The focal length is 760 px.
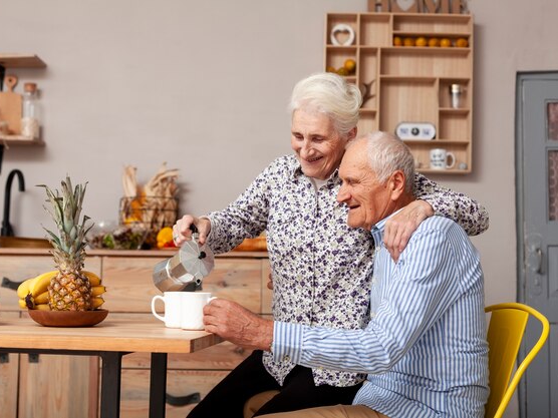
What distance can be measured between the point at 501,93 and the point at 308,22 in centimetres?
113

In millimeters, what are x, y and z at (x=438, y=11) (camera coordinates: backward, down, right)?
(-4201, -1084, 872)

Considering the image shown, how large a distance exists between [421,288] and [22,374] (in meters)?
2.45

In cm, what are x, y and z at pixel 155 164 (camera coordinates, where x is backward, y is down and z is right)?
(-417, -24, -68)

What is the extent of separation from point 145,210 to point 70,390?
0.95 metres

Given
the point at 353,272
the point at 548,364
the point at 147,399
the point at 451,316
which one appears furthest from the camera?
the point at 548,364

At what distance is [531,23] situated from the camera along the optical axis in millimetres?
4243

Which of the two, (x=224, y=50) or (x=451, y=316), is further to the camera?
(x=224, y=50)

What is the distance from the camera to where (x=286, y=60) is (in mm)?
4200

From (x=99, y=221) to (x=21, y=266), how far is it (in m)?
0.61

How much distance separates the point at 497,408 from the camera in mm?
1780

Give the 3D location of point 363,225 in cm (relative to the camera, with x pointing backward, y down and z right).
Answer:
(-188, 4, 21)

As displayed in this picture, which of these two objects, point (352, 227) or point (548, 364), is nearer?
point (352, 227)

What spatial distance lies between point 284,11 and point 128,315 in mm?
1888

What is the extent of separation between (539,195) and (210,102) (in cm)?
187

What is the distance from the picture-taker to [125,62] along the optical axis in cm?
421

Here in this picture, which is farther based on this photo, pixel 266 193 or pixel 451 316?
pixel 266 193

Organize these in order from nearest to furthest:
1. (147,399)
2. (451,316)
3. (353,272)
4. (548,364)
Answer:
(451,316) → (353,272) → (147,399) → (548,364)

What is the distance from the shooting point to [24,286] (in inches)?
73.2

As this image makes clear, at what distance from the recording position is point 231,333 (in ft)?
5.05

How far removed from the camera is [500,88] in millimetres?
4217

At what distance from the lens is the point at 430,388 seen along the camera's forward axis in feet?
5.47

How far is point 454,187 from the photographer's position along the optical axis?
4186mm
